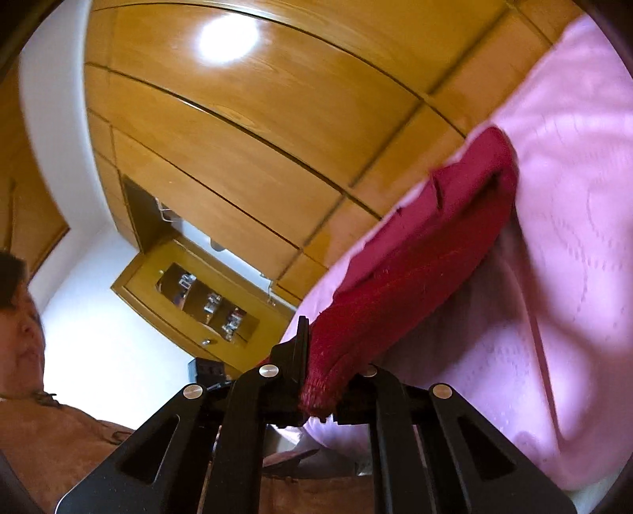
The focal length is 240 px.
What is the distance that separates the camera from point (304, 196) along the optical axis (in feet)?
2.827

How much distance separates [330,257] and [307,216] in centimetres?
22.8

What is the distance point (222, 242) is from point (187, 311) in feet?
5.013

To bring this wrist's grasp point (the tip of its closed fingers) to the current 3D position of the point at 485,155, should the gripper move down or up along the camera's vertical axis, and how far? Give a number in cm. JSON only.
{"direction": "up", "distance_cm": 20.0}

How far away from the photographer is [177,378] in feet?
6.792

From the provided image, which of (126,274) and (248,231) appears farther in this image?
(126,274)

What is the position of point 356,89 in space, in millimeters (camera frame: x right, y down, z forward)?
(101, -434, 494)

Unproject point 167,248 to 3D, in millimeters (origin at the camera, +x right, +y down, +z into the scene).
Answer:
(-1725, -163, 2474)

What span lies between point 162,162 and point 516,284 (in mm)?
1340

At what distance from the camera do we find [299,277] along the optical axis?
1.284 m

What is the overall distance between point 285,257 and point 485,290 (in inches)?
41.25

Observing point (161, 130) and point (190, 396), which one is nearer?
point (190, 396)

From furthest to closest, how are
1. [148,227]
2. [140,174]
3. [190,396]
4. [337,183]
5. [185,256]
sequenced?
[185,256], [148,227], [140,174], [337,183], [190,396]

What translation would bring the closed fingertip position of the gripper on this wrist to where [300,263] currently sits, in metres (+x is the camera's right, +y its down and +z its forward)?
(-0.073, -0.034, 1.059)

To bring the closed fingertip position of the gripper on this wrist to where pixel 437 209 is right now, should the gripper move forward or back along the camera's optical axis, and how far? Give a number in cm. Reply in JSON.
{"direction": "forward", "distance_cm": 23.7}

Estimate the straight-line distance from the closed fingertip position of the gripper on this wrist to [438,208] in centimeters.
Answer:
33.9

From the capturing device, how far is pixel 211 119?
70.9 cm

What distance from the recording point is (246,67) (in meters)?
0.524

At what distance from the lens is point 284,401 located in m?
0.070

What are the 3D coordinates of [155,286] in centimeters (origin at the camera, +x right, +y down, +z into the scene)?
(-176.8, 26.4, 227.1)

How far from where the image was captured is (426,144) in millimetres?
536

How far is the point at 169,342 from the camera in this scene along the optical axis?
2.169 meters

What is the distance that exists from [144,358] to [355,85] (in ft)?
9.236

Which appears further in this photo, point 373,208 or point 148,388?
point 148,388

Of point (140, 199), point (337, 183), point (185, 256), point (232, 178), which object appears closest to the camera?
point (337, 183)

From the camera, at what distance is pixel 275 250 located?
3.889ft

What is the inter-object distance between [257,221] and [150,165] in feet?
2.347
